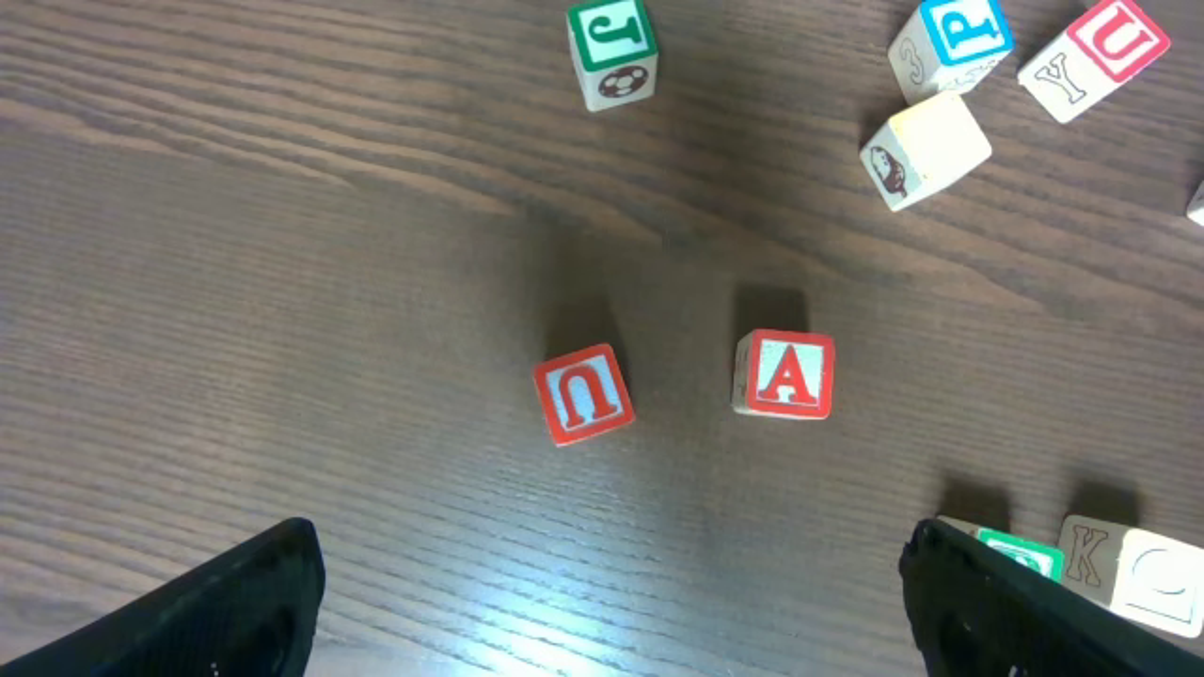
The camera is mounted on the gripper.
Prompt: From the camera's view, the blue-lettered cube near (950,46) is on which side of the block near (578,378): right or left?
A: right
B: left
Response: A

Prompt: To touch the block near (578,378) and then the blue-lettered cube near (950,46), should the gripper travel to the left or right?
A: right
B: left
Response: A

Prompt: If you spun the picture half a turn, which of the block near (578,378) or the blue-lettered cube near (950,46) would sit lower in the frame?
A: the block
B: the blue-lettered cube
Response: B

